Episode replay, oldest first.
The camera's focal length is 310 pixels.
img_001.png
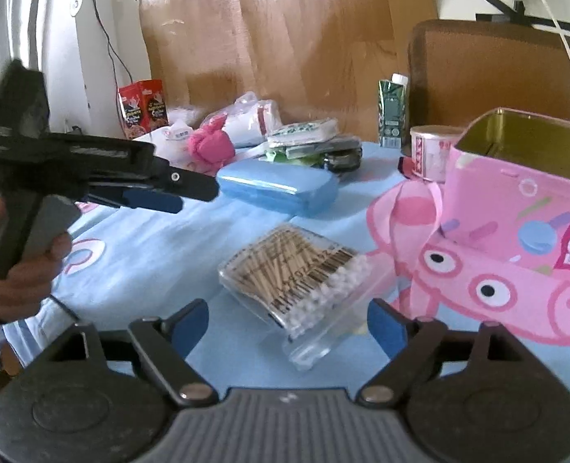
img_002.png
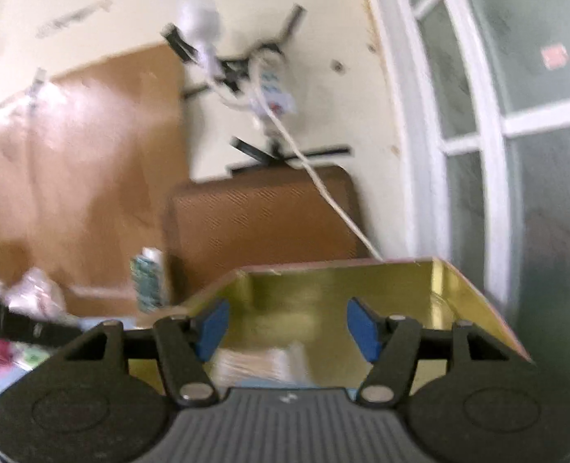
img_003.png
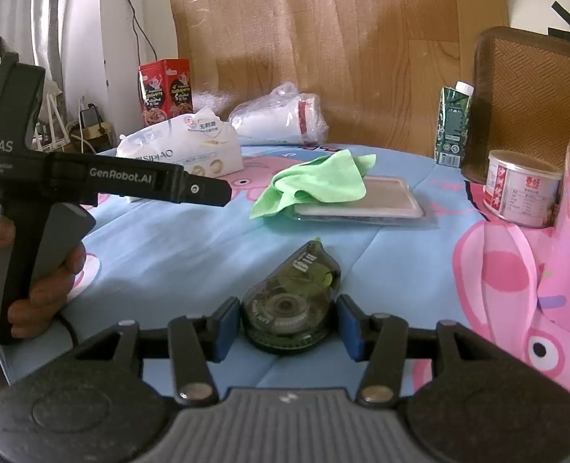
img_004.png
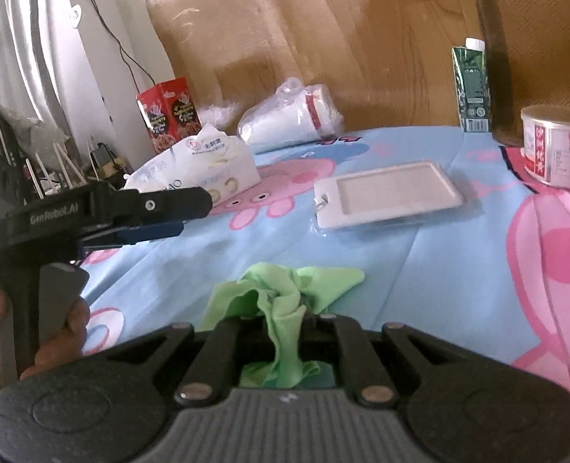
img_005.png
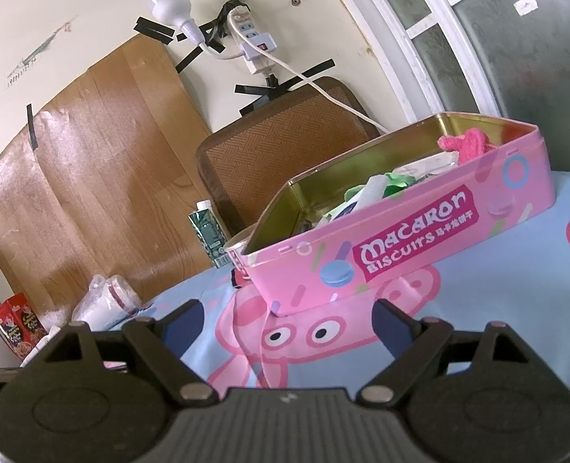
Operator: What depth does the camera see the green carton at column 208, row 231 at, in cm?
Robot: 58 centimetres
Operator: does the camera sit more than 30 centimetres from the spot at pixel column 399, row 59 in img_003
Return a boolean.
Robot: True
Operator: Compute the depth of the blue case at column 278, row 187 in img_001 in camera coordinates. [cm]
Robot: 27 centimetres
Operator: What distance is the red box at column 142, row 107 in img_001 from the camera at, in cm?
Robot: 61 centimetres
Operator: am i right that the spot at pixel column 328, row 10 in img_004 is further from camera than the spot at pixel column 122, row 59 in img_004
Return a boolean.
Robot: False
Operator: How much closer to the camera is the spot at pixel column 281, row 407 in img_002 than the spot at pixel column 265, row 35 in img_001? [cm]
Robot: 51 centimetres
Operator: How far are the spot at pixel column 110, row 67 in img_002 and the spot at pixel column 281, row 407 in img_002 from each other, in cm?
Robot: 69 centimetres
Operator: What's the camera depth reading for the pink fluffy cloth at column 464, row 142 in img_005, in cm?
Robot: 29 centimetres
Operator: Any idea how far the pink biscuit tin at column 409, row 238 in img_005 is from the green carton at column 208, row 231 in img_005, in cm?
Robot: 43 centimetres
